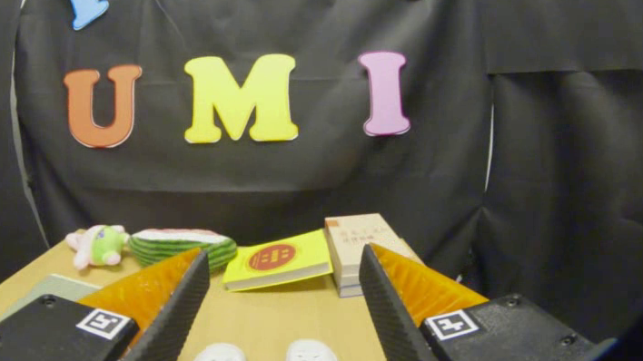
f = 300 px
(1) How far off is the green-rimmed watermelon slice toy located at 179,245 from whoever took this picture?
Solution: 26.5 in
(2) Give me the depth of the thick pale book located at 359,239.
Solution: 29.8 in
(3) Is it the spot at pixel 394,73 or the desk located at 265,326 that's closer to the camera?
Solution: the desk located at 265,326
